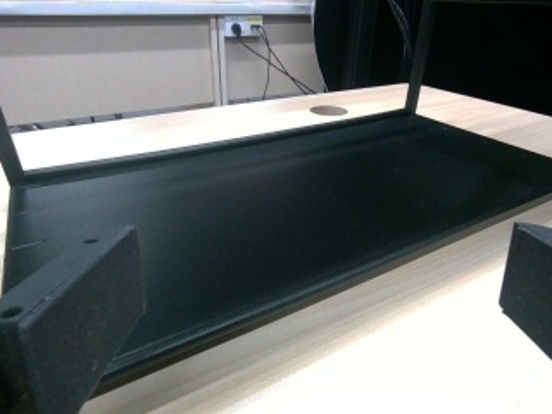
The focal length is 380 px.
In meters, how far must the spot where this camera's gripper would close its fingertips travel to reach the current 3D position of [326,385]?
0.055

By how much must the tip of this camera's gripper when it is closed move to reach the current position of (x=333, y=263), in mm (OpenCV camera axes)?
(13, 19, 62)

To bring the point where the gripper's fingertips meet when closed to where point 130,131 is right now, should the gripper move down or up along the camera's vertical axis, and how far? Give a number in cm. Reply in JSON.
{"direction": "up", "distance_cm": 7.8}

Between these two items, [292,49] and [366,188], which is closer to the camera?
[366,188]

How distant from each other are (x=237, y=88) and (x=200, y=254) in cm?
144.3

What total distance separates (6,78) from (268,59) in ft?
2.950

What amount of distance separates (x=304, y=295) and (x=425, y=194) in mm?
129

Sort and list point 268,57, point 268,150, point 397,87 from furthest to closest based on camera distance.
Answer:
point 268,57
point 397,87
point 268,150

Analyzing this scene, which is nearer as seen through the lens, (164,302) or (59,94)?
(164,302)

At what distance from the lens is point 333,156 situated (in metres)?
0.292

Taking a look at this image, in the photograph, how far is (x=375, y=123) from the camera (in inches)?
14.52

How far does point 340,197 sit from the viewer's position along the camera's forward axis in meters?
0.232

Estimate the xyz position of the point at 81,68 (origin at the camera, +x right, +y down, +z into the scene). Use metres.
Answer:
(-0.640, -0.459, 1.258)

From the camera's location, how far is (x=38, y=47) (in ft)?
3.881

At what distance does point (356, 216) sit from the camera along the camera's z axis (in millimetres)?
212

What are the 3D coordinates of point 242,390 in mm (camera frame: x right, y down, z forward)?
(-11, 62, 126)

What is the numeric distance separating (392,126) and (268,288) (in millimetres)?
257

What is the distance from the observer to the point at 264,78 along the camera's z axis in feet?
5.121

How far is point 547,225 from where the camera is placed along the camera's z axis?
0.717ft

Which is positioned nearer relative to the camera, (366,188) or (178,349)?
(178,349)

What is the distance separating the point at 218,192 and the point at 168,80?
1291 millimetres

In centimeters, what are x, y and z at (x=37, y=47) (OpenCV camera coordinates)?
(-73.8, -49.3, 118.2)

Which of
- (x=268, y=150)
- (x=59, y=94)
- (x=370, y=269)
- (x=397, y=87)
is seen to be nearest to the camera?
(x=370, y=269)

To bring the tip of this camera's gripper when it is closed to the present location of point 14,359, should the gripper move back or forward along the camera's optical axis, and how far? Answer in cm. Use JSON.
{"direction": "back", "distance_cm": 5.9}

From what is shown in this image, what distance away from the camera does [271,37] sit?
4.938ft

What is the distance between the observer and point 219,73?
4.753 ft

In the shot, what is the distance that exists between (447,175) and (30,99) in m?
1.376
